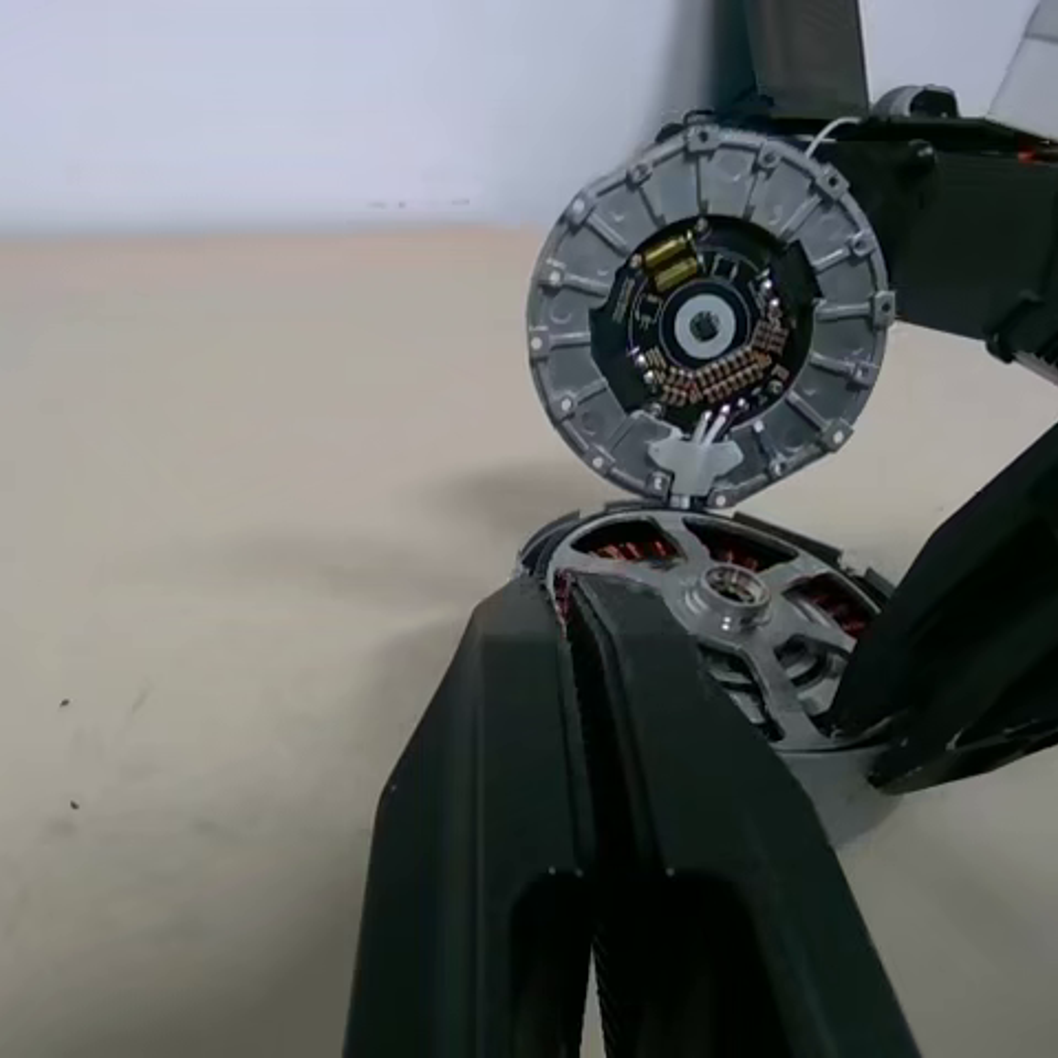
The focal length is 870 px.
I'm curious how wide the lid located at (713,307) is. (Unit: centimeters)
Around 6.6 cm
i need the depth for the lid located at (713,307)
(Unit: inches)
Around 6.4 in
